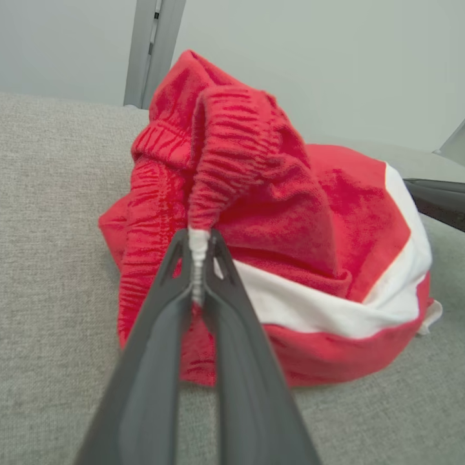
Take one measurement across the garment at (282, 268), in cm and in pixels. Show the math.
Physical size: about 13.1 cm
Edge pixels: (130, 184), (410, 339)
Apparent size = sqrt((410 - 130)^2 + (339 - 184)^2) = 320 px
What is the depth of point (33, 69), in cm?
51.2
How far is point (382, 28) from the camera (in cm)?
64.0
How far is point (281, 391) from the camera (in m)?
0.057
